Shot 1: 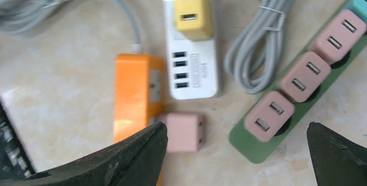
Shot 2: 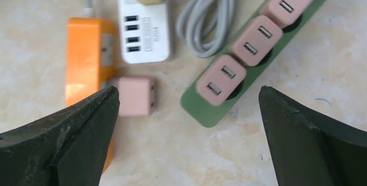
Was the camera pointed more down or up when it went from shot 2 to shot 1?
up

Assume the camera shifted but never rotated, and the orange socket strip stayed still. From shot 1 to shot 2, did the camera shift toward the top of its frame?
no

